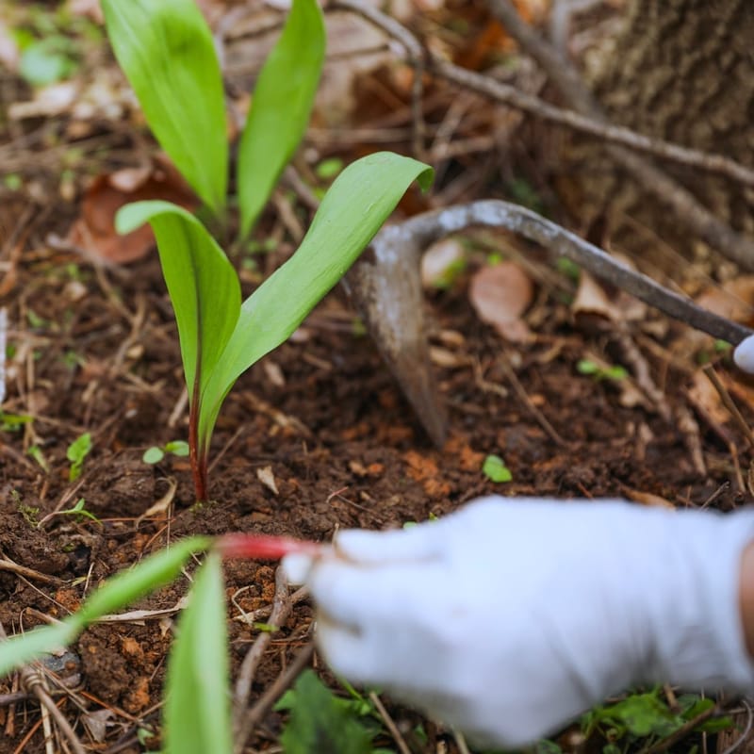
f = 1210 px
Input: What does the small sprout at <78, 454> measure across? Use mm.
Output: 11 mm
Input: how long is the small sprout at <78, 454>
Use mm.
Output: 28 mm
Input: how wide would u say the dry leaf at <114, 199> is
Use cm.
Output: 6.1 cm
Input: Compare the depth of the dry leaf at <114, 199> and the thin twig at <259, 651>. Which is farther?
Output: The dry leaf
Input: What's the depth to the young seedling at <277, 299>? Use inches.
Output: 23.0 in
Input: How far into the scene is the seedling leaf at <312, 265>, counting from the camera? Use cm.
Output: 57.7 cm
